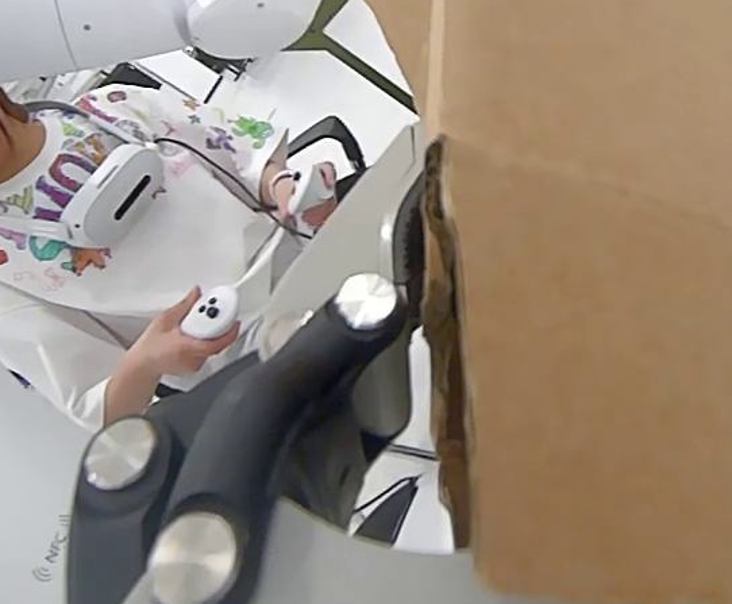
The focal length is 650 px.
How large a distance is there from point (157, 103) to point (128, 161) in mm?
154

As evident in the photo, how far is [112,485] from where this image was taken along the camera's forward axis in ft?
0.25

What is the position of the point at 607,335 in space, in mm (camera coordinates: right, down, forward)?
(26, 4, 70)

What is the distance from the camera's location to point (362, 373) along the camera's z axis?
8.7 cm

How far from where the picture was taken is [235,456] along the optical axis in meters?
0.07

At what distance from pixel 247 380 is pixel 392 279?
2.1cm

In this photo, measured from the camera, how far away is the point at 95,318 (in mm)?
924

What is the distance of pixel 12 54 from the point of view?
49.2 cm

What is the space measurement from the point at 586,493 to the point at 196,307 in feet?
2.82

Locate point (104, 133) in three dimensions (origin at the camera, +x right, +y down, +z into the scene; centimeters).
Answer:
(-36.1, -23.0, 91.5)

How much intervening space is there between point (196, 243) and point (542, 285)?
0.91m

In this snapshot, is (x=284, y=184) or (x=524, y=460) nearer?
(x=524, y=460)

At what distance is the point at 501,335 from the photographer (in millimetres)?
66

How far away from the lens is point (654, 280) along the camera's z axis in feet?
0.25

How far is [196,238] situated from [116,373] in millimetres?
192

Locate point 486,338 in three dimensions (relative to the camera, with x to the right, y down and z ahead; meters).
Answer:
(0.012, 0.004, 0.066)

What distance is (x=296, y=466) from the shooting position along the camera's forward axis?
80 millimetres

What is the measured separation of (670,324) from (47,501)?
1.590 ft

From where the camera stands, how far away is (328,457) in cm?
8.7

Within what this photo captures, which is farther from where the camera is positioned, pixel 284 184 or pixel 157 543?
pixel 284 184
